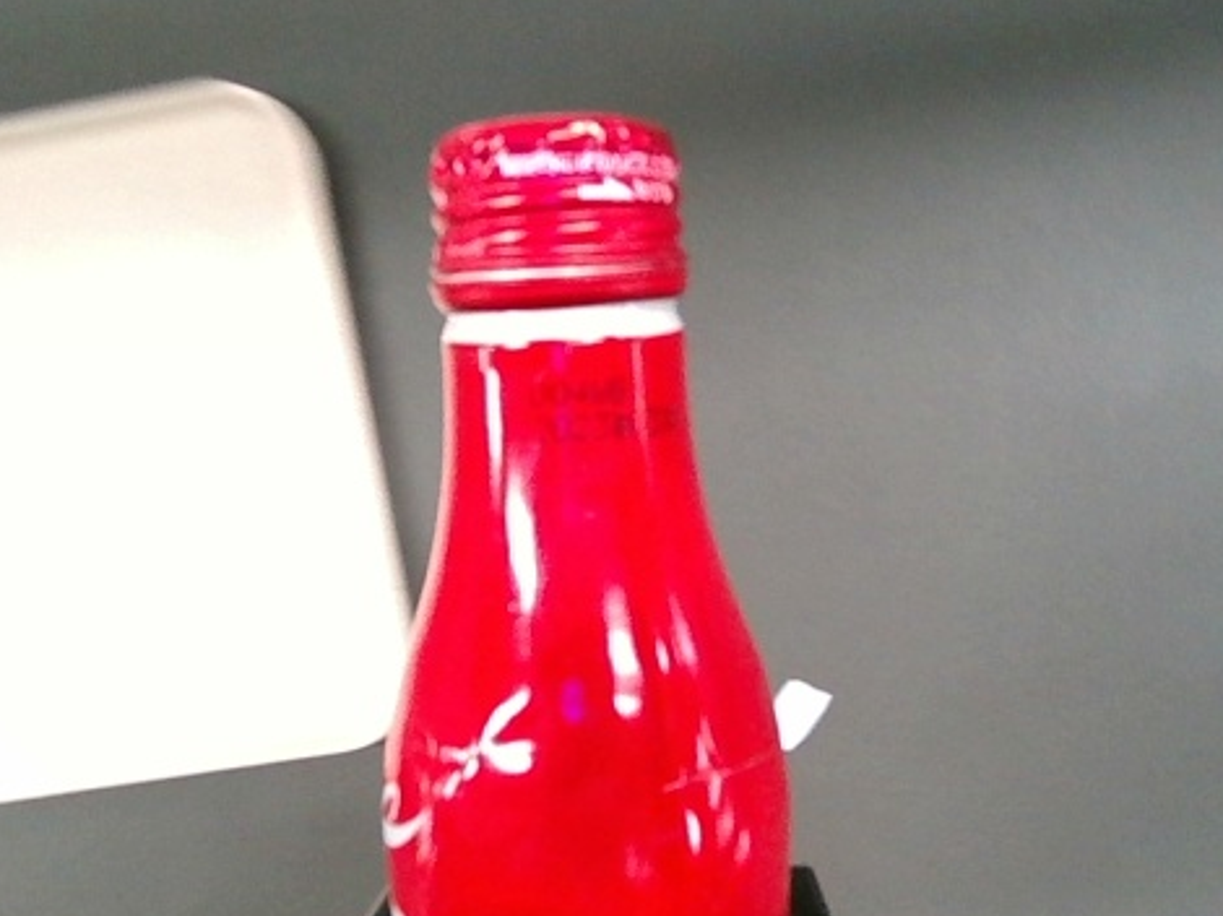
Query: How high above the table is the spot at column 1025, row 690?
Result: 0.0 cm
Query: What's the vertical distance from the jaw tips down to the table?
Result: 26.7 cm
